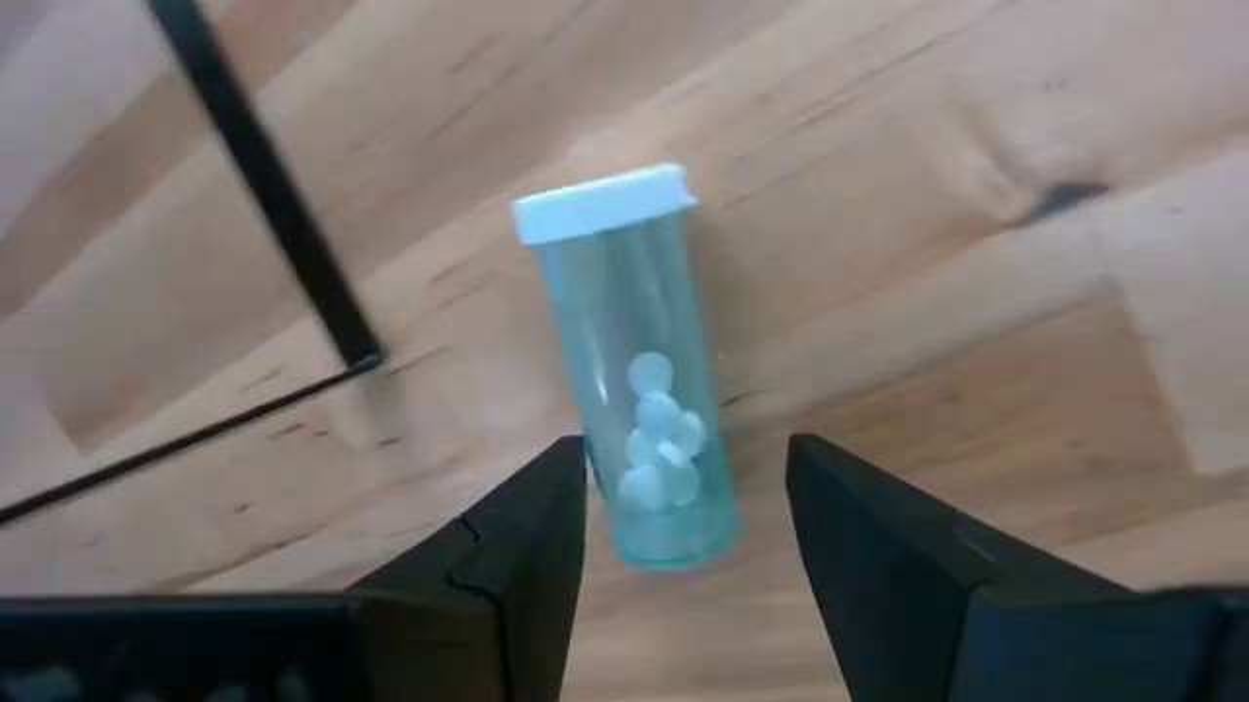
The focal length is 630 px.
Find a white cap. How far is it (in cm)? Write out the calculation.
Location: (605, 203)
Endpoints: (515, 226), (683, 184)
Apparent size = sqrt((683 - 515)**2 + (226 - 184)**2) = 173 px
Physical size ~ 2.7 cm
Depth = focal length * physical size / apparent size = 630 * 2.7 / 173 = 9.8 cm
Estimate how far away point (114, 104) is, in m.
0.15
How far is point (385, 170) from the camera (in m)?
0.13
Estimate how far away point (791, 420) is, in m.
0.11
